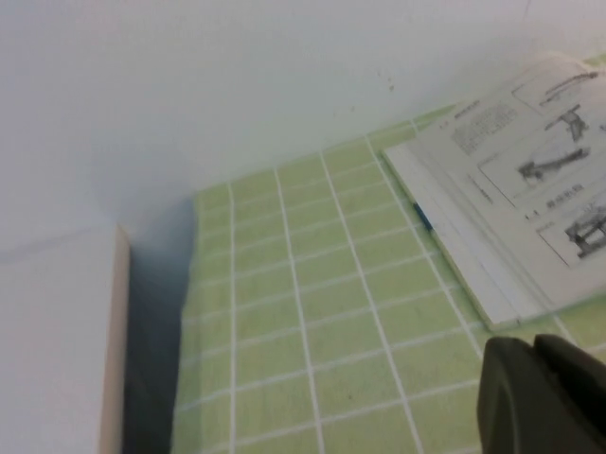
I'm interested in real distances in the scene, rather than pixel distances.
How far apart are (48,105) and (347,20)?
0.918 ft

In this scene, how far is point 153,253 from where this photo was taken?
2.126 ft

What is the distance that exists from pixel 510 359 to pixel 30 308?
1.674 feet

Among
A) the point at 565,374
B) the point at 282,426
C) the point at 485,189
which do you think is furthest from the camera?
the point at 485,189

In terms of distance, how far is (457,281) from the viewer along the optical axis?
15.66 inches

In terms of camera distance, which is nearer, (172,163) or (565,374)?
(565,374)

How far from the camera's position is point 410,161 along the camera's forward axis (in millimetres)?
543

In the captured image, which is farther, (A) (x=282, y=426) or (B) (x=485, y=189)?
(B) (x=485, y=189)

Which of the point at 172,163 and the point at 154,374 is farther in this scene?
the point at 154,374

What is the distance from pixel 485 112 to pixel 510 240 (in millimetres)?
168

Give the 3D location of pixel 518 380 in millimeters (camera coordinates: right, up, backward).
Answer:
(34, -23, -91)

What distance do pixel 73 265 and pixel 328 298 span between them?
0.284 metres

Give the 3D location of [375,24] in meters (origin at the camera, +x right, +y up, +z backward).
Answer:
(0.070, 0.195, -0.531)

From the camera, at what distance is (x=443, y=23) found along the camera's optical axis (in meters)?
0.544

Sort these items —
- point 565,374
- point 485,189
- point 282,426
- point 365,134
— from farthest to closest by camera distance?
point 365,134 → point 485,189 → point 282,426 → point 565,374

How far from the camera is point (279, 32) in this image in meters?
0.519

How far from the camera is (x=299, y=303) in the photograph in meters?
0.427

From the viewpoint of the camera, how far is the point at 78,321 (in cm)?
48.7

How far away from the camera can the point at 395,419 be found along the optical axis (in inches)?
12.70

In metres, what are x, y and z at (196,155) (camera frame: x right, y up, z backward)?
(-0.106, 0.081, -0.585)

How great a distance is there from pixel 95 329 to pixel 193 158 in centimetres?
20.4

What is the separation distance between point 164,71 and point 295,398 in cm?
32.4

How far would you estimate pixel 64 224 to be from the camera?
0.605m
